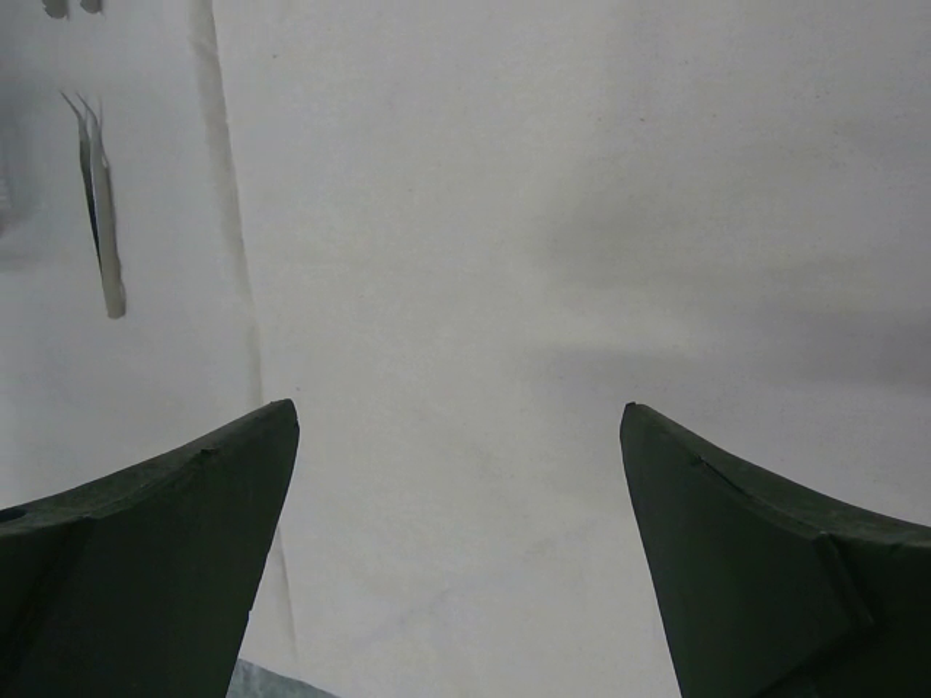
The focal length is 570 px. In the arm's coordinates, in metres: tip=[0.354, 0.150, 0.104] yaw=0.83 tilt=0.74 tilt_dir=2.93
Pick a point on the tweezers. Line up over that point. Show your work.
Tweezers: at (95, 167)
Spot straight below the gripper: (559, 343)
Offset right in the image ~ -0.259 m
Offset up in the image ~ 0.072 m
Image right, in the arm's axes = (cos(yaw), sin(yaw)) = (cos(0.83), sin(0.83)) = (0.675, 0.738)
Image up, in the arm's axes = (-sin(yaw), cos(yaw)) = (-0.738, 0.675)
Move = offset right * image right + offset up * image up = -0.259 * (0.675, 0.738) + 0.072 * (-0.738, 0.675) = (-0.228, -0.143) m
Goal = tip + move = (0.354, 0.150) + (-0.228, -0.143) = (0.126, 0.007) m
Distance to move = sqrt((-0.228)**2 + (-0.143)**2) = 0.269 m
Lined up before moving (within 0.02 m)? 0.269 >= 0.02, so no
